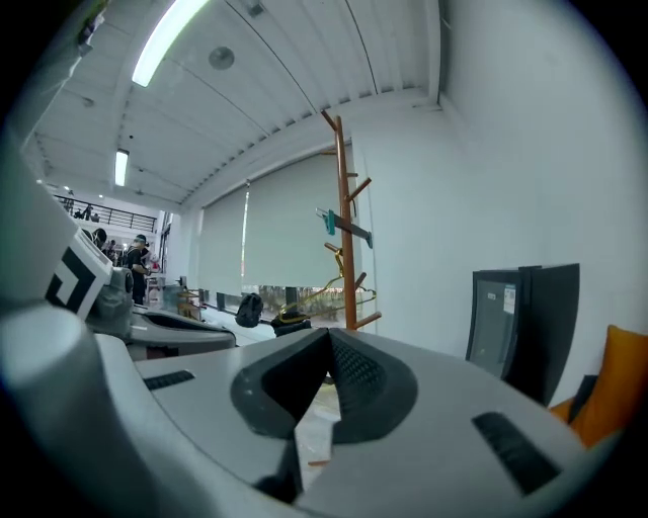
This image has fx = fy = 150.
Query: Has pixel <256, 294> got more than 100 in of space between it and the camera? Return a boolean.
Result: false
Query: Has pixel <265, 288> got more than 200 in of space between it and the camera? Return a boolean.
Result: false
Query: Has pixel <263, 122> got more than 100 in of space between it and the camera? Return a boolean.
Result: false
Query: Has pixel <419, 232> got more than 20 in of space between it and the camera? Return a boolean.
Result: true
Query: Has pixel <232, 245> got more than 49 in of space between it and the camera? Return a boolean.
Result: true
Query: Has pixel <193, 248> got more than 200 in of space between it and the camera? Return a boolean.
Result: false
